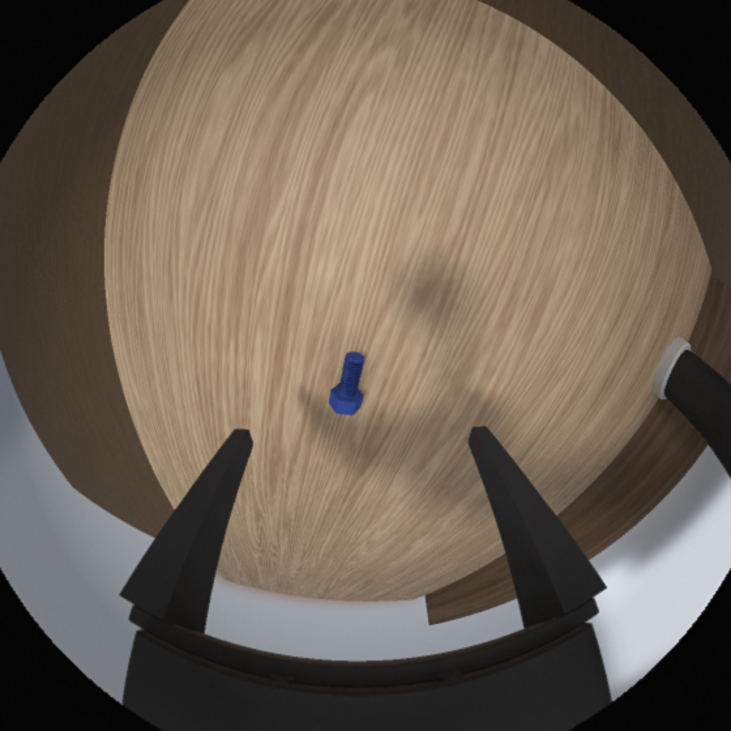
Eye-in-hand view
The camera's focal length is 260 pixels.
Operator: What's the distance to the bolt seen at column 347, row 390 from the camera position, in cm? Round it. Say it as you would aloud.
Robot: sixteen centimetres
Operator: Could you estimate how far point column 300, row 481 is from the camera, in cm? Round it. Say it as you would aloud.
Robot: twenty-three centimetres
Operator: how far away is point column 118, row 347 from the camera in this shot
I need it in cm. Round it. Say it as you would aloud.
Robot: fifteen centimetres
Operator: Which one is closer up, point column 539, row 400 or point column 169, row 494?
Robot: point column 539, row 400
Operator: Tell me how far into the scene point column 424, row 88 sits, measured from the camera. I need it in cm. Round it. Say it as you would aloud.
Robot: eight centimetres
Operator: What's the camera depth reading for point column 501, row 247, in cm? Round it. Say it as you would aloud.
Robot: thirteen centimetres
